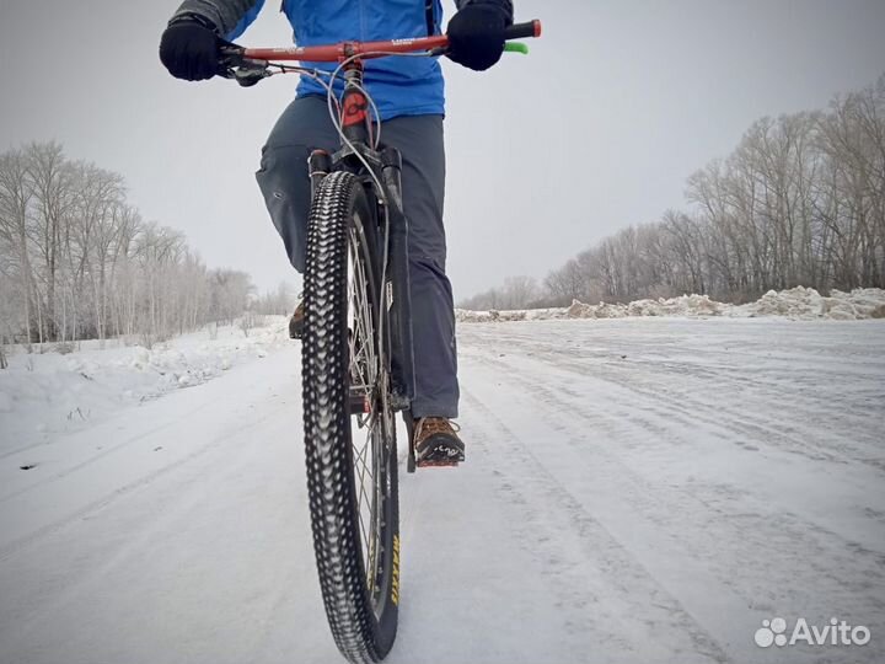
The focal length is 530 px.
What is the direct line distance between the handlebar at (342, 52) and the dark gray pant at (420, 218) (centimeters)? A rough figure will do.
38 centimeters

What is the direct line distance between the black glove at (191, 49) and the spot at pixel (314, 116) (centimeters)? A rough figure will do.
27 centimeters

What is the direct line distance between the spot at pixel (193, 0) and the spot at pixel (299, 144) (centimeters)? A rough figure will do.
35 centimeters

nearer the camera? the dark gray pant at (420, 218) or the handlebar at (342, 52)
The handlebar

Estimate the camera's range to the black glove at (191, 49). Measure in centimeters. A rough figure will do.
98 centimeters

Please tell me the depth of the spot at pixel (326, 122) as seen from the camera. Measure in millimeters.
1178 millimeters

